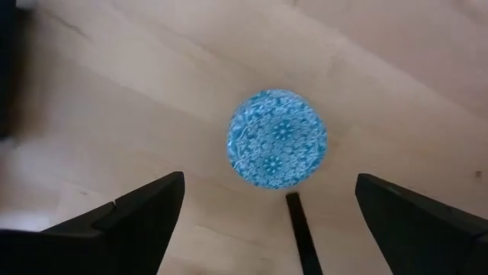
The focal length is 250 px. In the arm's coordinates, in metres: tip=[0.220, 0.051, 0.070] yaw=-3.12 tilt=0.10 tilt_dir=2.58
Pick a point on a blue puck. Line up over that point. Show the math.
Blue puck: pixel (277, 137)
Going straight down, the gripper lands at: (257, 144)
Gap right in the picture ≈ 0.012 m
Gap up in the picture ≈ 0.004 m
Picture right, in the arm's axes = (cos(yaw), sin(yaw)) = (cos(-3.12), sin(-3.12)) = (-1.000, -0.022)
Picture up, in the arm's axes = (-sin(yaw), cos(yaw)) = (0.022, -1.000)
Move = gap right × picture right + gap up × picture up = 0.012 × (-1.000, -0.022) + 0.004 × (0.022, -1.000) = (-0.012, -0.004) m
Goal = tip + move = (0.220, 0.051) + (-0.012, -0.004) = (0.208, 0.047) m
Length of the move = √((-0.012)² + (-0.004)²) = 0.013 m
Lined up before the move (within 0.02 m)? 0.013 < 0.02, so yes
